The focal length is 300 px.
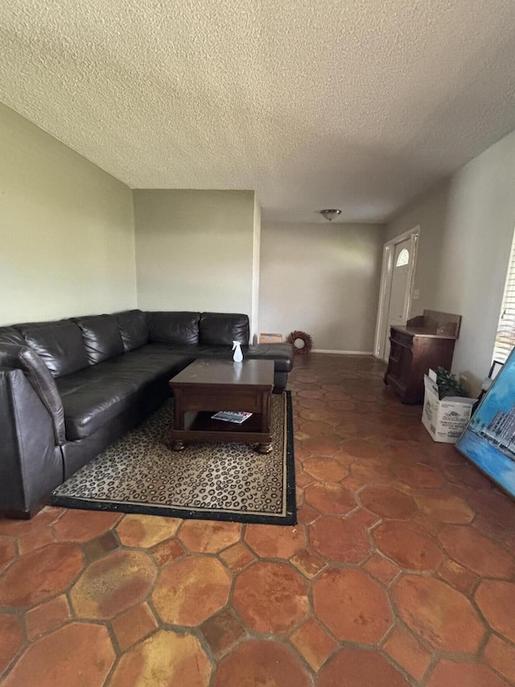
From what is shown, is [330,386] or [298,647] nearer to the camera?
[298,647]

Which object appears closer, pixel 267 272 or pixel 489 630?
pixel 489 630

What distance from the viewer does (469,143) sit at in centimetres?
241

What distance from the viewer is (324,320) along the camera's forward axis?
5659 mm

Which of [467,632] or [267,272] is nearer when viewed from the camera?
[467,632]

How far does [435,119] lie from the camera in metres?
2.09

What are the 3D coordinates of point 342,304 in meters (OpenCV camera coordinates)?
(1.60, -0.72, 5.57)

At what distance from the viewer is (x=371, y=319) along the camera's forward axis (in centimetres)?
552

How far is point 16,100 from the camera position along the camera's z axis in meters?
2.14

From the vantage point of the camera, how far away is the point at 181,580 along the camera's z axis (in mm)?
1170

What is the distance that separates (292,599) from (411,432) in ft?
5.85

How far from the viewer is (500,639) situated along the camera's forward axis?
3.15 feet

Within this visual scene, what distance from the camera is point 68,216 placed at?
2886 millimetres

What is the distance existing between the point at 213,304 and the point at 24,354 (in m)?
2.80

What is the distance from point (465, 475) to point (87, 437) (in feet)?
7.69

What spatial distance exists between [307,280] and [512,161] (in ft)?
11.6

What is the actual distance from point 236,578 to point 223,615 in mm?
140

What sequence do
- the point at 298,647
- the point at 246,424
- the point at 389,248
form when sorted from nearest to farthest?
the point at 298,647 < the point at 246,424 < the point at 389,248

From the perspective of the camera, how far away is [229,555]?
128 centimetres

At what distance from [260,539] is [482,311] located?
8.23 ft

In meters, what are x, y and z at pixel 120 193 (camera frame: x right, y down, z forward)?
(-1.66, -1.81, 3.72)

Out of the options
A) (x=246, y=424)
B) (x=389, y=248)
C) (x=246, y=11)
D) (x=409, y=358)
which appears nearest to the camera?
(x=246, y=11)

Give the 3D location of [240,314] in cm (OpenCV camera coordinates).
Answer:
(-21, -36, 387)
